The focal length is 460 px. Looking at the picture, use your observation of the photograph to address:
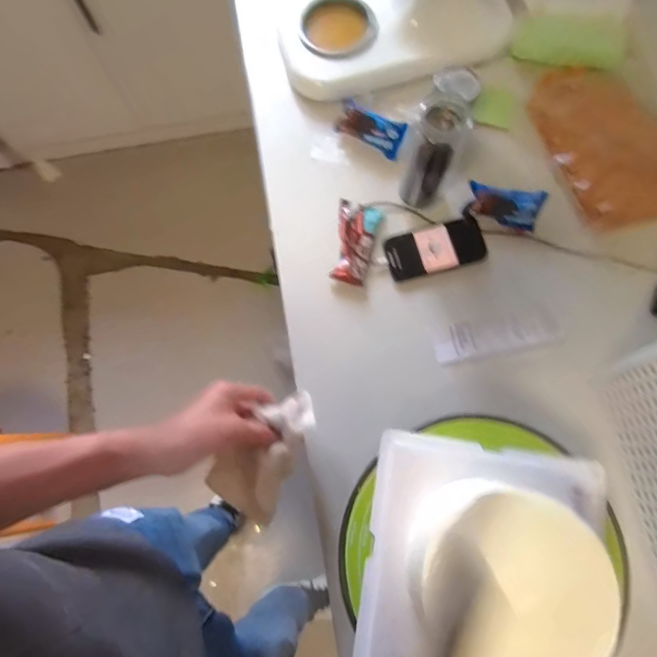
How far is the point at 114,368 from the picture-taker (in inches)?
63.46

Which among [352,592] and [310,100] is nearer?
[352,592]

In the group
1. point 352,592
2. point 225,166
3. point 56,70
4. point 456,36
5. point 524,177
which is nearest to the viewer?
point 352,592

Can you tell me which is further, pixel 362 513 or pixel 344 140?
pixel 344 140

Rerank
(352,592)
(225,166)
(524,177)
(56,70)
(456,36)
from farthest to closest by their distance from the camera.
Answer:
(225,166) > (56,70) > (456,36) > (524,177) > (352,592)

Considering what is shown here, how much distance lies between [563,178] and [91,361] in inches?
58.66

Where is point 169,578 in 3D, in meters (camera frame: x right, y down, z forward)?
(-0.162, 0.255, 0.469)

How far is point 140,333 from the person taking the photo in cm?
162.3

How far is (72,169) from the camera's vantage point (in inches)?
57.50

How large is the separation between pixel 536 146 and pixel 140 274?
1.322 m

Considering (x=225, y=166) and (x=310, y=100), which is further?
(x=225, y=166)

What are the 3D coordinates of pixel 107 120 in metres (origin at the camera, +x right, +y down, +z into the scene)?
(-0.638, -0.602, 1.330)

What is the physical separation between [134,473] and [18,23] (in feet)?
3.687

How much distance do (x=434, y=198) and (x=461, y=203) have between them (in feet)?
0.137

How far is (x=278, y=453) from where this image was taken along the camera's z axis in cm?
52.2

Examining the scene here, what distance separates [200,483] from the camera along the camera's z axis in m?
1.267

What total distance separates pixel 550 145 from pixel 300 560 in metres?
1.166

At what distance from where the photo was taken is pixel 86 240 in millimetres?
1572

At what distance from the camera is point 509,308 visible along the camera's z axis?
0.681 meters

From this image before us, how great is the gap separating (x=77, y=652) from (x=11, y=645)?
46 millimetres

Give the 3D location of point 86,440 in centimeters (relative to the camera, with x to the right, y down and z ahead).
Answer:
(-21.6, 10.0, 41.1)

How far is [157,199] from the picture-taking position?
5.011ft

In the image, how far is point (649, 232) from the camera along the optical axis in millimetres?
685
